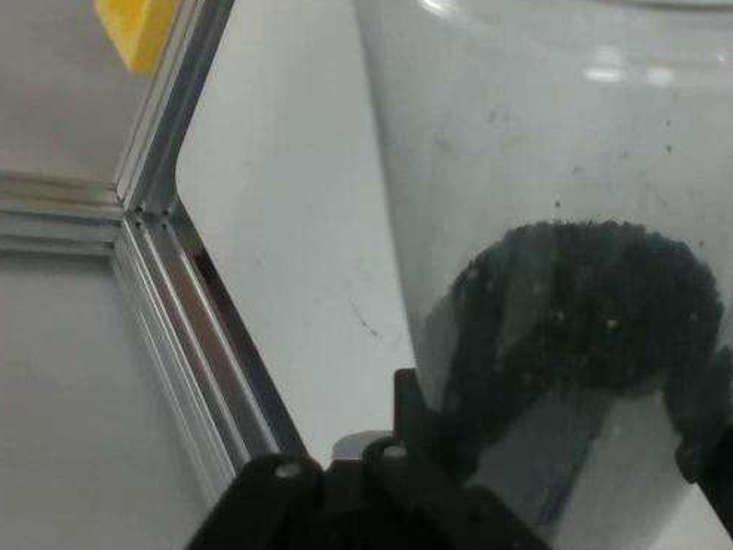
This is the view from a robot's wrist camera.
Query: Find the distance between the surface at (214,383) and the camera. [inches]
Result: About 31.8 in.
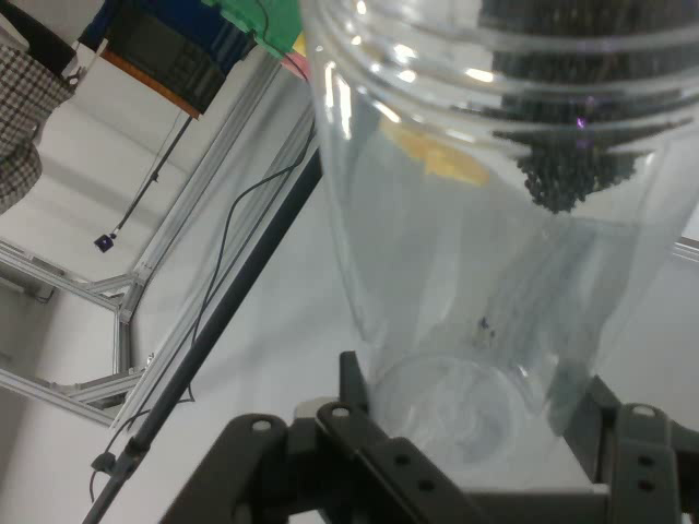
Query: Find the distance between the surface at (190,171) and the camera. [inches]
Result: About 124.7 in.
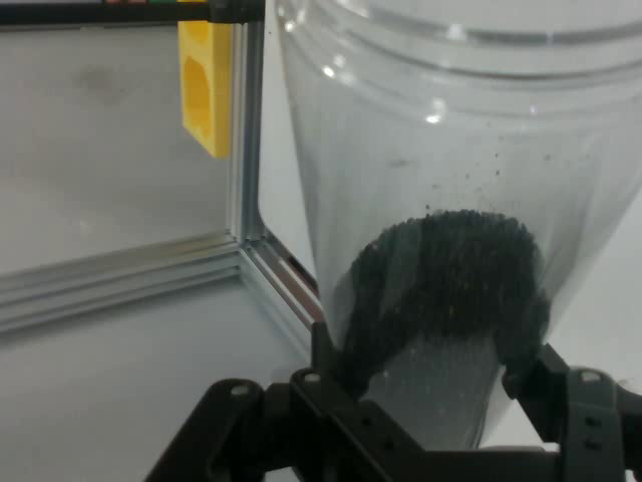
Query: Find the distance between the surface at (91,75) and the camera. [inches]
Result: About 64.2 in.
